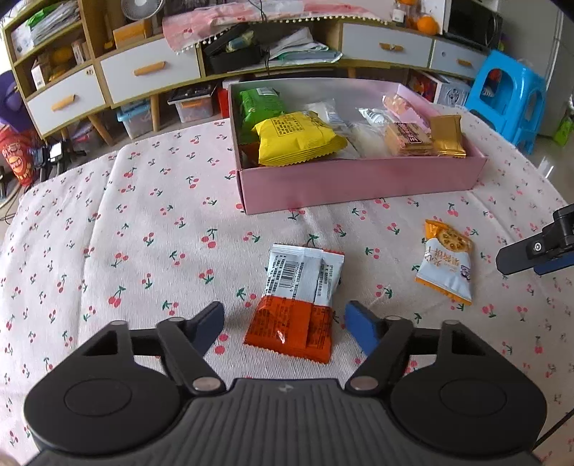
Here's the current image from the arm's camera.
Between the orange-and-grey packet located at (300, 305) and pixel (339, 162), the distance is 0.105 metres.
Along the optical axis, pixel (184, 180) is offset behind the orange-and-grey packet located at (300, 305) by 0.089 metres.
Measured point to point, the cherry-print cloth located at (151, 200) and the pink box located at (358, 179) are 0.187 metres apart.
